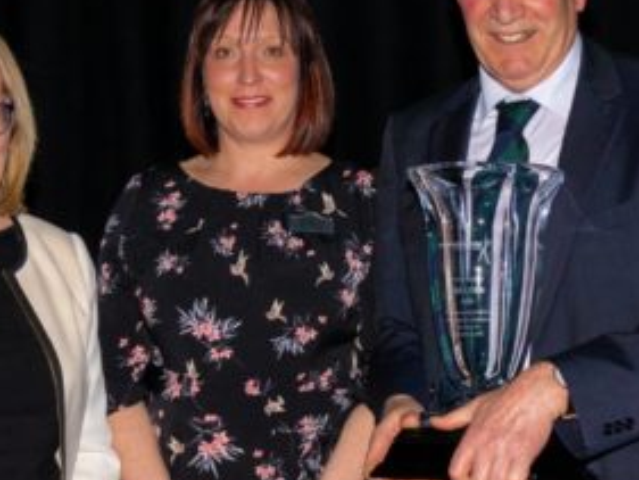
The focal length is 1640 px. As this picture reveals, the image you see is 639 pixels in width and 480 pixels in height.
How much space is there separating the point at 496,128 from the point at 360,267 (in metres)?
0.68

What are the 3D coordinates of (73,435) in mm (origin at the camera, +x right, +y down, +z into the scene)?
(-402, 320, 2683)

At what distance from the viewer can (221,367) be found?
295 centimetres

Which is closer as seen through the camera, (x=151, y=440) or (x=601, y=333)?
(x=601, y=333)

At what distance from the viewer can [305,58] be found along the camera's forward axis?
124 inches

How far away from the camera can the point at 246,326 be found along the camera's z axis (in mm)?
2953

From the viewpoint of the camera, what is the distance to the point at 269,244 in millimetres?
3007

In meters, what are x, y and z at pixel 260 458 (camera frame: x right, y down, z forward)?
(-0.11, 0.39, 2.93)

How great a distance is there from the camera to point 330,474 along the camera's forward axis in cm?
292

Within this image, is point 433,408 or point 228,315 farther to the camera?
point 228,315

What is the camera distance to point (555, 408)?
2.10 metres

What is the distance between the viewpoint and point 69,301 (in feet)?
9.00

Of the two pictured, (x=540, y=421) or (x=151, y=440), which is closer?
(x=540, y=421)

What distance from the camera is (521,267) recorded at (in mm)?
2225

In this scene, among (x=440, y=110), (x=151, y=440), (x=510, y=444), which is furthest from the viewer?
(x=151, y=440)

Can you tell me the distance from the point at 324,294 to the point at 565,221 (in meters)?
0.82

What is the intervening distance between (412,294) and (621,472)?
44 cm

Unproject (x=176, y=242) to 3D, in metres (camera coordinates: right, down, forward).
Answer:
(-0.27, 0.00, 3.04)

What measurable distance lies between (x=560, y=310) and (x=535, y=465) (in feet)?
0.82

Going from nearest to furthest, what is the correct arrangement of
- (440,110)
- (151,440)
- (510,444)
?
(510,444), (440,110), (151,440)

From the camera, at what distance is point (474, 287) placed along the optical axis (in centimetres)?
222

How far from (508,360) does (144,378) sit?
1021 millimetres

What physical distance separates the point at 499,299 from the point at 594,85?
1.16 feet
